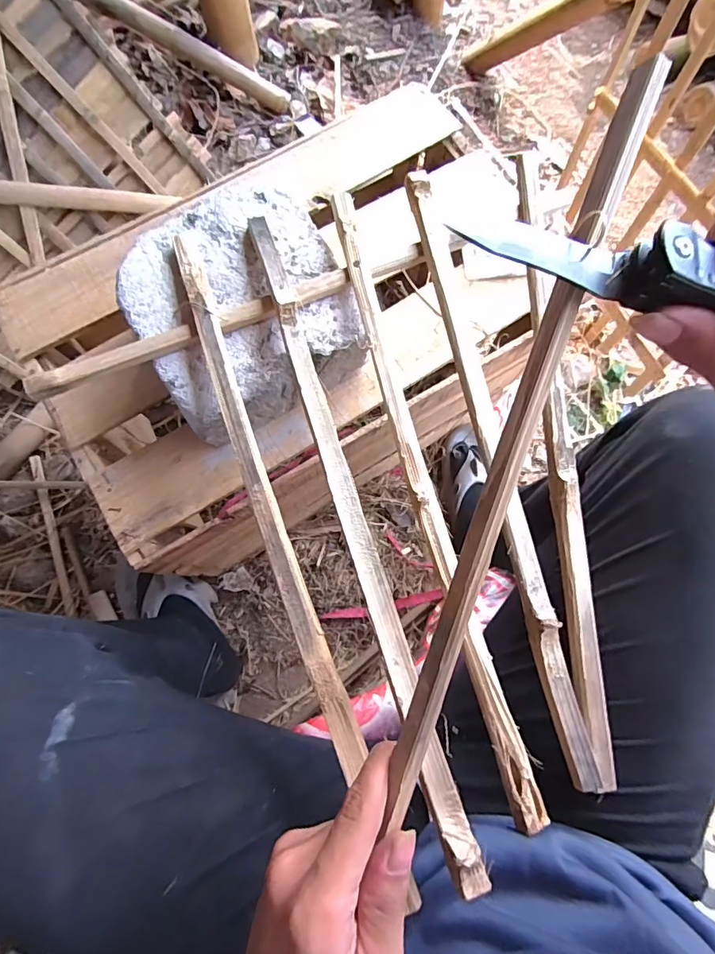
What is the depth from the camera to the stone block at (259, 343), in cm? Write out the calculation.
Edge pixels: (180, 212), (293, 407)
Physical size across the line of sight ≈ 22.4 cm
Apparent size = √((293 − 180)² + (407 − 212)²) = 225 px
Focal length ≈ 450 px
Depth = focal length × physical size / apparent size = 450 × 22.4 / 225 = 44.8 cm
